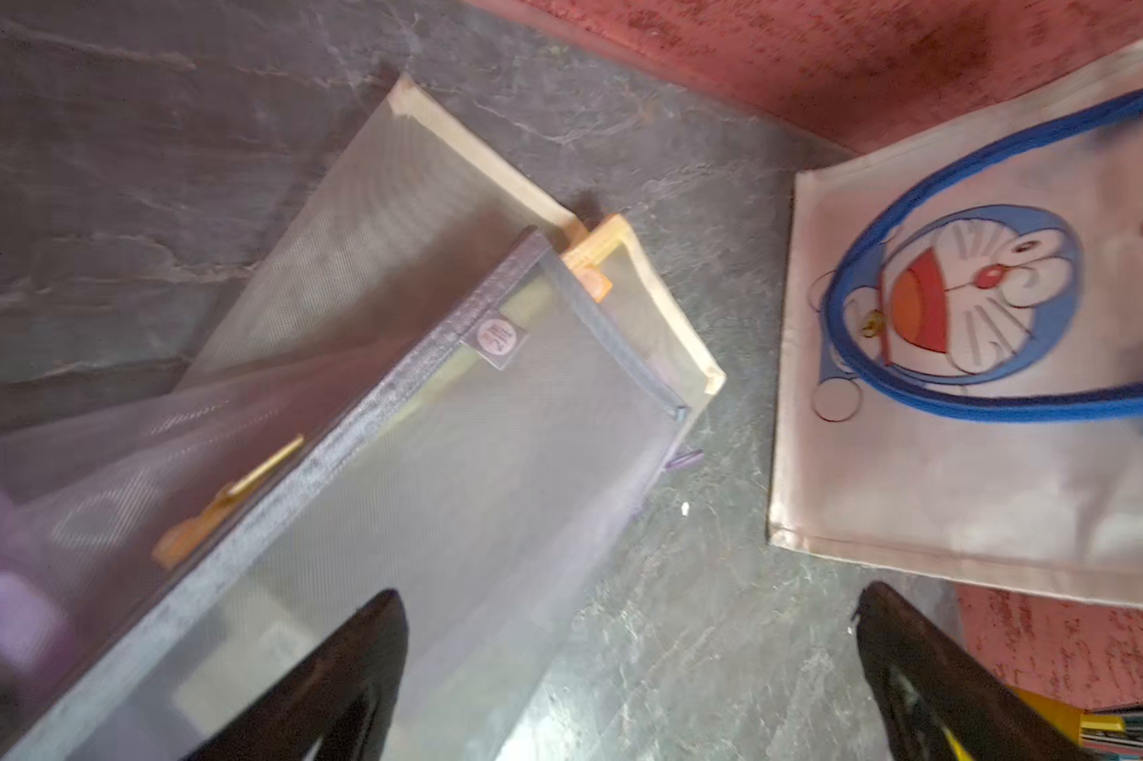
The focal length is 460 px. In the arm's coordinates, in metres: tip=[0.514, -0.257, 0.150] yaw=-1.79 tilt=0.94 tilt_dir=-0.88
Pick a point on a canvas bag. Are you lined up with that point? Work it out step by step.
Canvas bag: at (1111, 499)
Where the gripper would land if lowered vertically: (449, 540)
Offset right in the picture ≈ 0.254 m
Offset up in the picture ≈ 0.010 m
Picture right, in the arm's axes = (cos(yaw), sin(yaw)) = (cos(-1.79), sin(-1.79)) = (-0.217, -0.976)
Picture up, in the arm's axes = (-sin(yaw), cos(yaw)) = (0.976, -0.217)
Move = offset right × picture right + offset up × picture up = 0.254 × (-0.217, -0.976) + 0.010 × (0.976, -0.217) = (-0.045, -0.250) m
New position = tip + move = (0.514, -0.257) + (-0.045, -0.250) = (0.469, -0.507) m
Length of the move = √((-0.045)² + (-0.250)²) = 0.254 m
Lined up (within 0.02 m)? 0.254 ≥ 0.02, so no
